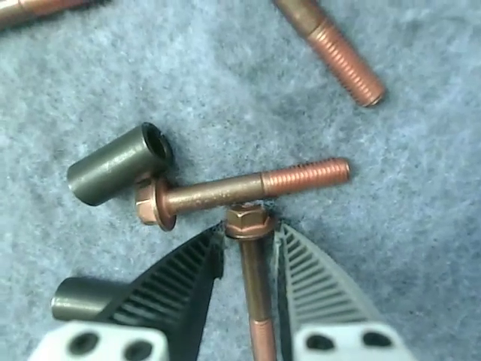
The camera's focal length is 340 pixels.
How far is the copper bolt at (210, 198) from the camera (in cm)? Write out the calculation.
Physical size: about 6.3 cm
Opposite edges: (137, 207), (330, 185)
Apparent size = sqrt((330 - 137)^2 + (207 - 185)^2) = 194 px
Depth = focal length * physical size / apparent size = 340 * 6.3 / 194 = 11.0 cm
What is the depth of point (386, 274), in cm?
12.4
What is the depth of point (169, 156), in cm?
11.3
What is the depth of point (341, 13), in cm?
9.7
